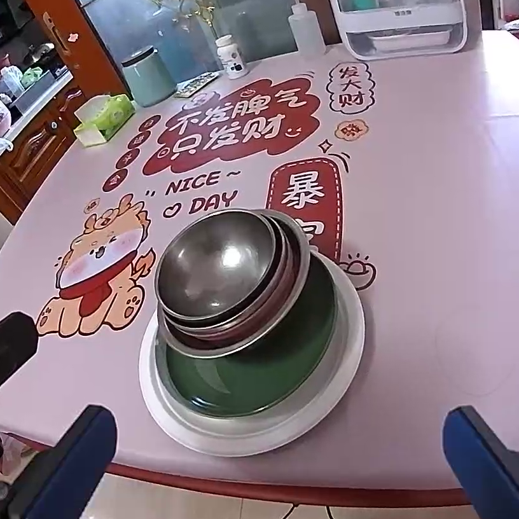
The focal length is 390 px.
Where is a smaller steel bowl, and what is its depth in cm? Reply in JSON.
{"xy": [219, 262], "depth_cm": 32.1}
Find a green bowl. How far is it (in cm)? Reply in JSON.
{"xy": [244, 383], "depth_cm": 30.9}
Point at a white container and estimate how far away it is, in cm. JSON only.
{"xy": [230, 56], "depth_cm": 73.0}
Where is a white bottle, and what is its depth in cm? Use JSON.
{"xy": [304, 21], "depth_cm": 66.5}
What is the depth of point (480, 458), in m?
0.090
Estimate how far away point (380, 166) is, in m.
0.465
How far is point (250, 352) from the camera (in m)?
0.319
